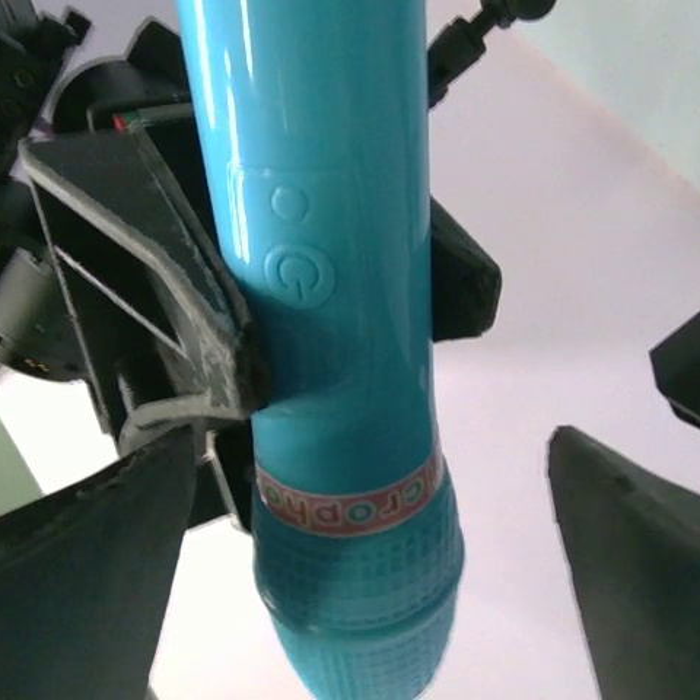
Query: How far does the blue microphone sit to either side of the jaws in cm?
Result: 0.8 centimeters left
